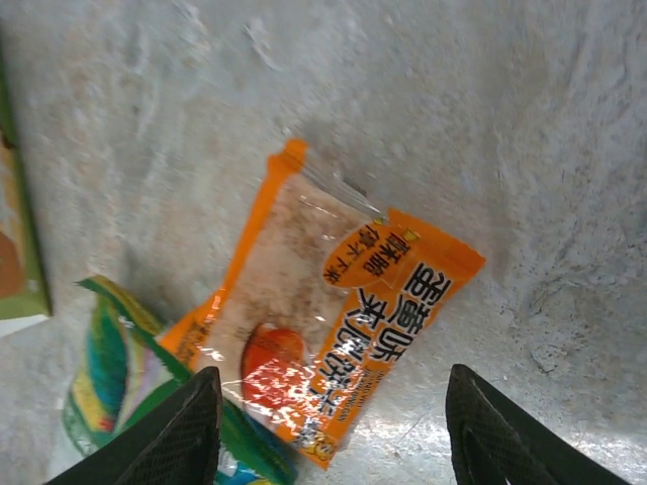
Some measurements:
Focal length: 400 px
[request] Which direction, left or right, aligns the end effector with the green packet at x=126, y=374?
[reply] left
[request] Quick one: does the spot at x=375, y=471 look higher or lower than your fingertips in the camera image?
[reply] lower
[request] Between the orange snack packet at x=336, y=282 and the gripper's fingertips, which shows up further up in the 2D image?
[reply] the orange snack packet at x=336, y=282
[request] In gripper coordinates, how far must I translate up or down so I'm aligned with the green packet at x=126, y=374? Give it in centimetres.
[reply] down by 5
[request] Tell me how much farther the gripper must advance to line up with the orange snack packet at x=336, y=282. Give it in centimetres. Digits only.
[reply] 4
